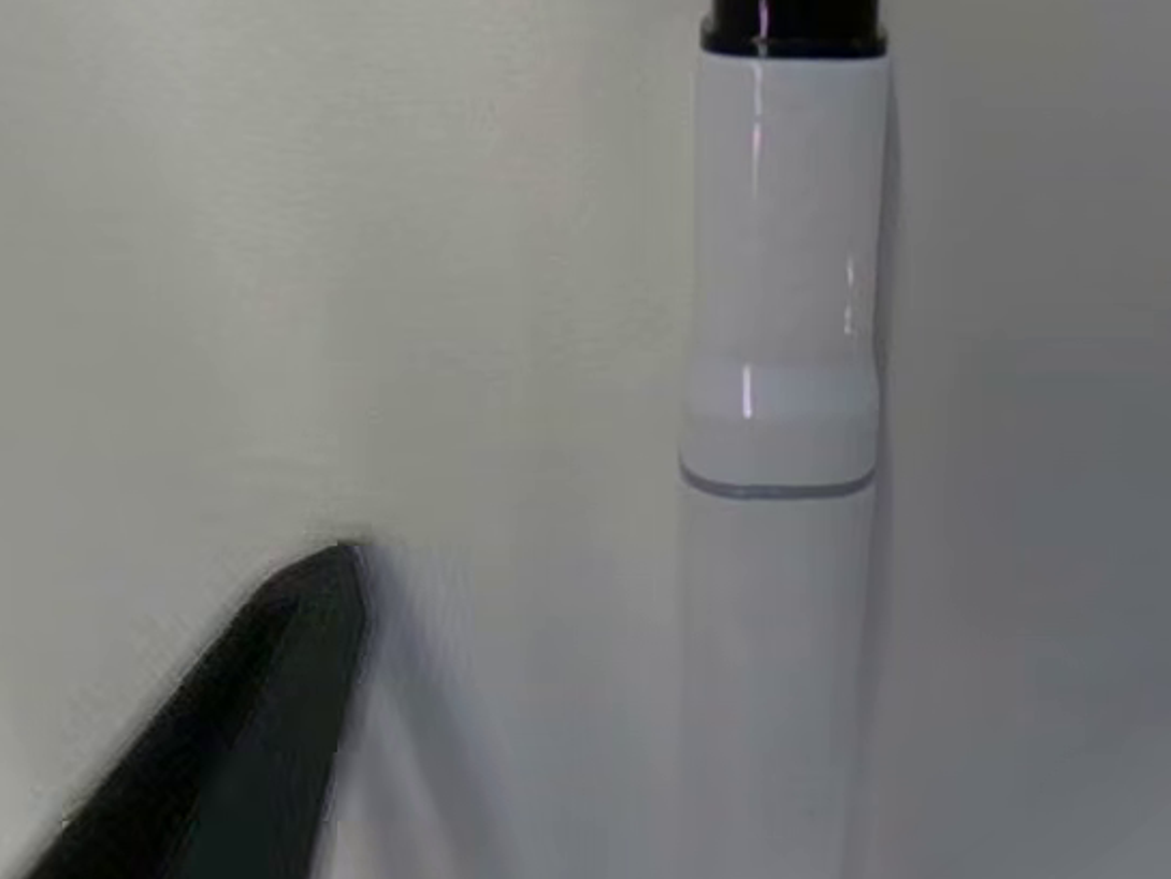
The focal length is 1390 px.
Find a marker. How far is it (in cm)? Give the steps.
Position in the image: (774, 716)
Endpoints: (683, 645), (866, 651)
Apparent span = sqrt((866 - 683)^2 + (651 - 645)^2) = 183 px
Real span ≈ 1.7 cm
Distance = focal length * real span / apparent span = 1390 * 1.7 / 183 = 12.9 cm
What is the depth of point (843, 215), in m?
0.109
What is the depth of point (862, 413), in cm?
11.9
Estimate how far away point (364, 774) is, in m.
0.145
